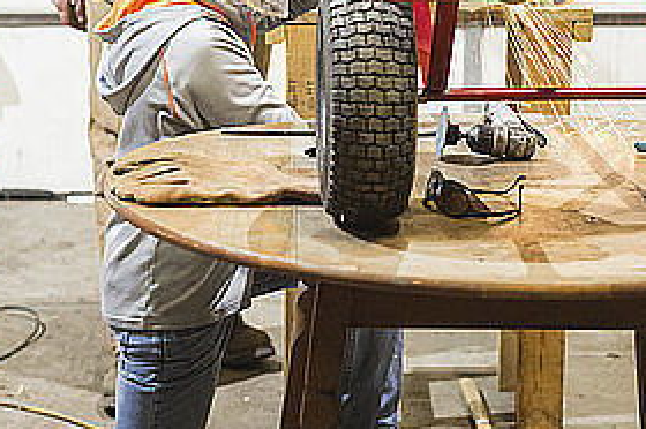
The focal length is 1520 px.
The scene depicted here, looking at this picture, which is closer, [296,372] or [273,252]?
[273,252]

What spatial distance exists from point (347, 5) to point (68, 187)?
13.7 ft

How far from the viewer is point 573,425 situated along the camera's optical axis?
3.42 meters

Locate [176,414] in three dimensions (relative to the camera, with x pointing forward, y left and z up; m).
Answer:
(2.60, 0.25, -0.34)

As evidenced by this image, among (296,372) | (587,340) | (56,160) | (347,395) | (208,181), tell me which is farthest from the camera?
(56,160)

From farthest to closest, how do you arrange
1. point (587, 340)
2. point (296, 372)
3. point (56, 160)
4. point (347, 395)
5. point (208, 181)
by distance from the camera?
point (56, 160) → point (587, 340) → point (347, 395) → point (296, 372) → point (208, 181)

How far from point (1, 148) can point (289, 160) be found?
3.82 metres

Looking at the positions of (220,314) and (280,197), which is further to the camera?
(220,314)

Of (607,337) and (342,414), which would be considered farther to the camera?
(607,337)

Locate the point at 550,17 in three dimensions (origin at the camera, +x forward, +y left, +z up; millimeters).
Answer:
(3293, -491, 426)

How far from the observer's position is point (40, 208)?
5.64 metres

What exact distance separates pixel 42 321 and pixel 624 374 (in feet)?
5.24

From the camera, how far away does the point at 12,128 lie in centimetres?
577

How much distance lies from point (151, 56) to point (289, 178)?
2.04ft

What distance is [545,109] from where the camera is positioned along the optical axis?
2852 mm

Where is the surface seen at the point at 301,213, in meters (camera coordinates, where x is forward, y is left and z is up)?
(1.87, 0.03, 0.00)

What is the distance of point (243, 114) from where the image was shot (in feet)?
8.28

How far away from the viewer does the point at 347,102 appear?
5.58 feet

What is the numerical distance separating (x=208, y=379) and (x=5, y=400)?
112 cm

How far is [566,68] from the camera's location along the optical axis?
3.46m

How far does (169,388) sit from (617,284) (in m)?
1.18

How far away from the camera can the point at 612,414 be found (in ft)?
11.5

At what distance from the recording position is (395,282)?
1.59m
